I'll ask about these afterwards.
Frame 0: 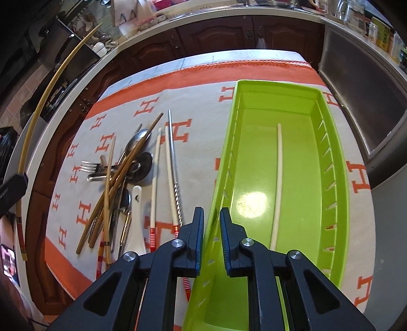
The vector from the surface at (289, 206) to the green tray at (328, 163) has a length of 6.7 cm.
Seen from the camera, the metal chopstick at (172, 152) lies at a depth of 20.8 cm.
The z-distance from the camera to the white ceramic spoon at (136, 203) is 15.8 cm.
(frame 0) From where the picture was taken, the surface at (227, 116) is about 21.7 cm away.
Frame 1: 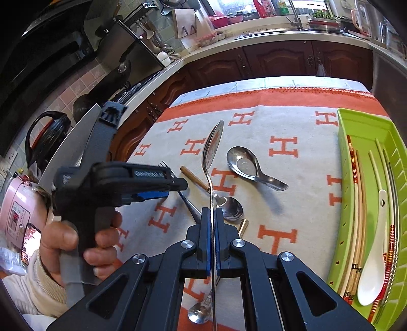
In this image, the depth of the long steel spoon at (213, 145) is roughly 16.1 cm.
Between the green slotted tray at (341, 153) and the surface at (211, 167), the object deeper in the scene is the surface at (211, 167).
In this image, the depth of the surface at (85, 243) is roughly 9.9 cm.
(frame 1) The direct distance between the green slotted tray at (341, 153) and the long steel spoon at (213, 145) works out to 18.4 cm.
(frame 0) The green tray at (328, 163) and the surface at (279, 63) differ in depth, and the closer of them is the green tray at (328, 163).
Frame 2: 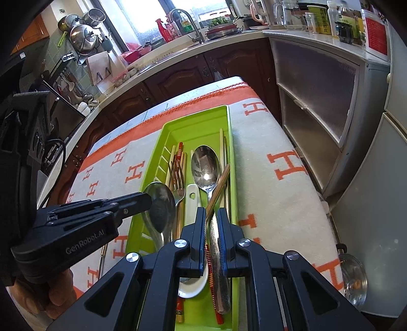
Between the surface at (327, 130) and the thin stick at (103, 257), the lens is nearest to the thin stick at (103, 257).
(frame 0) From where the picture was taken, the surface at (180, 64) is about 35.0 cm away.
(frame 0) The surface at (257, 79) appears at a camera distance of 24.6 cm.
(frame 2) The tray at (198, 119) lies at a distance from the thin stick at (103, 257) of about 29.4 cm.
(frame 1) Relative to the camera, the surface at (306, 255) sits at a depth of 12.8 cm.
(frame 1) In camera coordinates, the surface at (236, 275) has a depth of 6.7 cm.
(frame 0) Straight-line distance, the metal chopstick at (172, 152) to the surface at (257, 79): 20.8 cm.
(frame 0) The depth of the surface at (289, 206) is 14.5 cm.
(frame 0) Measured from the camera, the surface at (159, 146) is 22.0 cm away.
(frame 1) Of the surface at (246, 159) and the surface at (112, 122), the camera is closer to the surface at (112, 122).
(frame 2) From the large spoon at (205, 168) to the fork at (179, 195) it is 4.8 cm.
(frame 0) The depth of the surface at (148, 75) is 36.9 cm.
